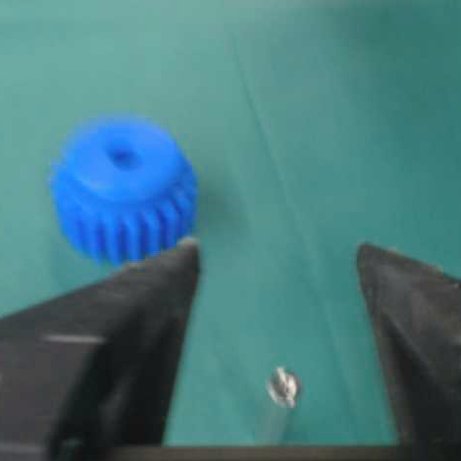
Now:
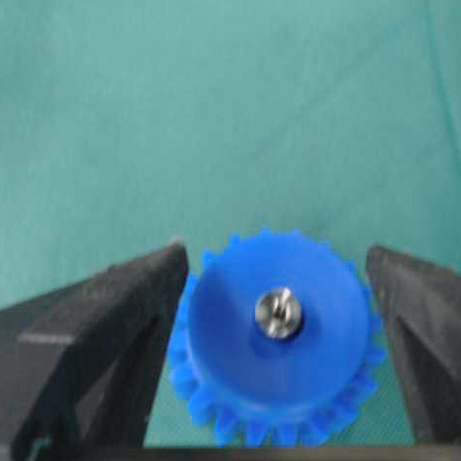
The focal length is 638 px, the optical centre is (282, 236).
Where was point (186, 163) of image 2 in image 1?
[71, 119]
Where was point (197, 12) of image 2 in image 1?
[78, 42]
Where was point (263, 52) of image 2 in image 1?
[123, 61]
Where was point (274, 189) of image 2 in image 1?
hidden
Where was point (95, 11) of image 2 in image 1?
[8, 43]
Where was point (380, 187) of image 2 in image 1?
[202, 128]
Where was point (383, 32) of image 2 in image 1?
[203, 49]
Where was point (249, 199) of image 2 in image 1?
hidden
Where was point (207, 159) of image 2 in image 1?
[85, 117]
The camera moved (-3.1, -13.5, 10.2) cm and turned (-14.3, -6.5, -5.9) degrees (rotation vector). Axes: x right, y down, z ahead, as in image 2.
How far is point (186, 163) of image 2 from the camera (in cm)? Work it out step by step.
Match in image 1: (71, 119)
Lens distortion: small
Corrected for the turn = (71, 119) rotated by (14.3, 6.5, 5.9) degrees = (157, -70)
Shift in y = -70 - 163 = -233 px
Pixels from centre = -70 - 236 = -306 px
Depth = (focal length * move down - pixels from centre * move ahead) / shift = (638 * (-13.5) - (-306) * 10.2) / (-233) = (-8613 - (-3121.2)) / (-233) = -5491.8 / (-233) = 23.6 cm
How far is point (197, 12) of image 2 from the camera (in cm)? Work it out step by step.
Match in image 1: (78, 42)
Lens distortion: small
Corrected for the turn = (78, 42) rotated by (14.3, 6.5, 5.9) degrees = (167, -160)
Shift in y = -160 - 12 = -172 px
Pixels from centre = -160 - 236 = -396 px
Depth = (focal length * move down - pixels from centre * move ahead) / shift = (638 * (-13.5) - (-396) * 10.2) / (-172) = (-8613 - (-4039.2)) / (-172) = -4573.8 / (-172) = 26.6 cm
